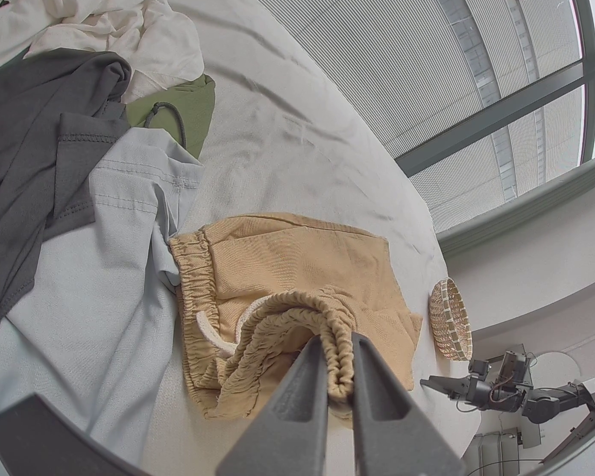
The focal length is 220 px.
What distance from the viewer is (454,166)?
1196mm

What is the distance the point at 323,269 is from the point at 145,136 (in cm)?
25.4

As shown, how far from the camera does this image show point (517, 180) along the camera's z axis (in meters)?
1.139

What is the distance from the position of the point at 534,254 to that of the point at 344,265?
2093mm

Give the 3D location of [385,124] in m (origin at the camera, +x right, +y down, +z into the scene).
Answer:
(0.512, -0.674, 1.141)

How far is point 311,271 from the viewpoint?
11.24 inches

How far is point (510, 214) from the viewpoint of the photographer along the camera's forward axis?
129.8cm

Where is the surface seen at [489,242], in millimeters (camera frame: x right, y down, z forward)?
(1745, 74, 1568)

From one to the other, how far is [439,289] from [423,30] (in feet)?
3.861

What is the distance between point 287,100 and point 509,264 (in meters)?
2.144

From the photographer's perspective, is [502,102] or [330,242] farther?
[502,102]

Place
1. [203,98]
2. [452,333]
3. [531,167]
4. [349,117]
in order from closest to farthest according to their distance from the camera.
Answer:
[203,98] → [452,333] → [349,117] → [531,167]

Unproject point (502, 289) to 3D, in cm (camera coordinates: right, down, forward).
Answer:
(171.6, 48.5, 137.0)

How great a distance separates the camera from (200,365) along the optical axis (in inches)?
6.00

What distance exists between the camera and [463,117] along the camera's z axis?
1000mm

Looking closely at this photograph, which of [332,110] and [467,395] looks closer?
[467,395]

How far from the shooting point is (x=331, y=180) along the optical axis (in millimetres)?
448

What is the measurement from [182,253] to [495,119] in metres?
1.588

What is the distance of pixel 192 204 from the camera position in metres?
0.211

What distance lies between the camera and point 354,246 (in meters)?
0.402

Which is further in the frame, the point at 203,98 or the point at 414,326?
the point at 414,326

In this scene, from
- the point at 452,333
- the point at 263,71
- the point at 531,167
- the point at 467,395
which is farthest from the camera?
the point at 531,167

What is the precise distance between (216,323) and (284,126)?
35.3cm
